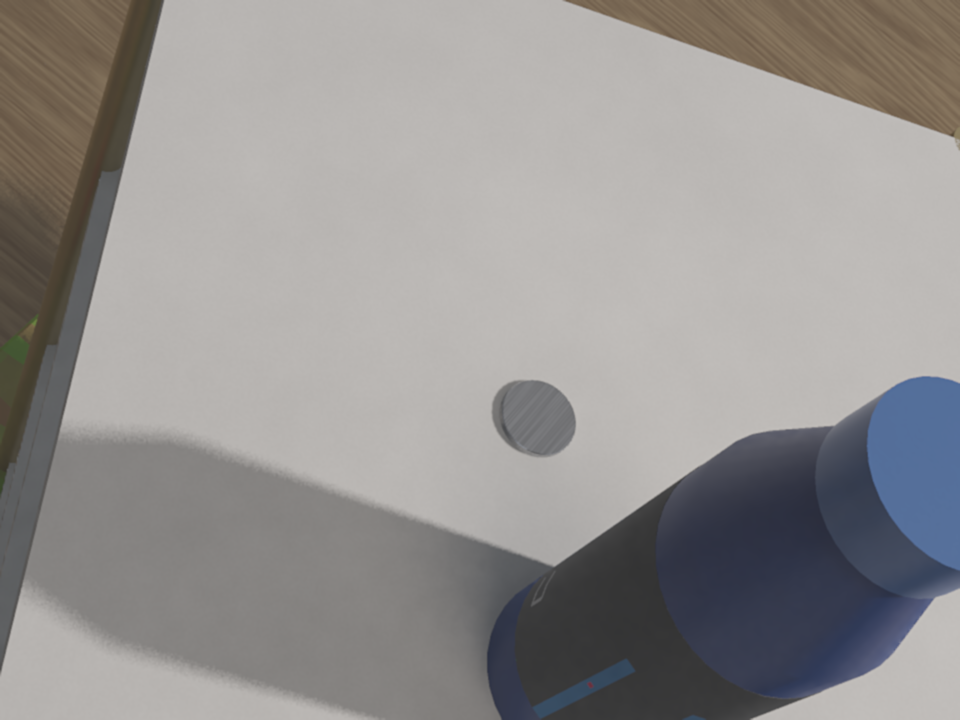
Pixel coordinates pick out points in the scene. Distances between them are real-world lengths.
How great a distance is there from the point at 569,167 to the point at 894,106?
1.704 meters

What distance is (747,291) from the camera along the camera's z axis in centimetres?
38.0

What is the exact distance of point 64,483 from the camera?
293 millimetres

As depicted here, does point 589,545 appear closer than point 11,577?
Yes

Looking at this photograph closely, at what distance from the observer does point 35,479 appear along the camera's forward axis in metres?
0.428

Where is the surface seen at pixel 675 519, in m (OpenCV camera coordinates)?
(0.032, 0.026, 0.245)

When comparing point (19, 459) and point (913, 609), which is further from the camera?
point (19, 459)

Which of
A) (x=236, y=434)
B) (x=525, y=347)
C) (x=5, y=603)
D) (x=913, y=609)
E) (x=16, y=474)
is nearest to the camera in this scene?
(x=913, y=609)

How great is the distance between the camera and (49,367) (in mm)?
586

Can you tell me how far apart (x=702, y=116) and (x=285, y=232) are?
12.7 centimetres

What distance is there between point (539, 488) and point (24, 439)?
303 millimetres

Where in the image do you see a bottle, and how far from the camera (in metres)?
[748, 575], 0.229 metres

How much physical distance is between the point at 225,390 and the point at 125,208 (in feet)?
0.152

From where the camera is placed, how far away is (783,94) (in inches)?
16.31

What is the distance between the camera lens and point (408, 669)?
0.304 metres

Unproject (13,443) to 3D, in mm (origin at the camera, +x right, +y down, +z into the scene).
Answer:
(-213, 38, 682)

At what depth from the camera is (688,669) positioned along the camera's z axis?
248 mm

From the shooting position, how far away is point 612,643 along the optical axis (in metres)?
0.262
